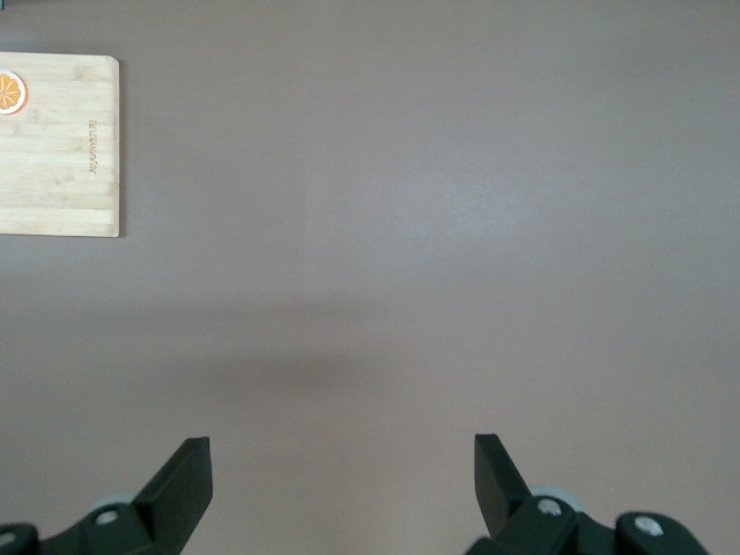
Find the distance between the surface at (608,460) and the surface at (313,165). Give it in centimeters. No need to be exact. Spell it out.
fifty-eight centimetres

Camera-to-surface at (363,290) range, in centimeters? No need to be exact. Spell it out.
sixty-one centimetres

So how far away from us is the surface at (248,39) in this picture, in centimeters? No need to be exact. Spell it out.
fifty-nine centimetres

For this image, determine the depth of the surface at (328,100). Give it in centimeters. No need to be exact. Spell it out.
fifty-nine centimetres

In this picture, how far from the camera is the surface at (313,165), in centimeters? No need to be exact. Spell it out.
sixty centimetres

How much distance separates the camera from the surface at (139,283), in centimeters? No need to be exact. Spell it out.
sixty-two centimetres

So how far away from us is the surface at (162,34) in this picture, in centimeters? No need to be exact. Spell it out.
fifty-nine centimetres

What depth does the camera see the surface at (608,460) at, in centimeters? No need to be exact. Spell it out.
sixty-three centimetres

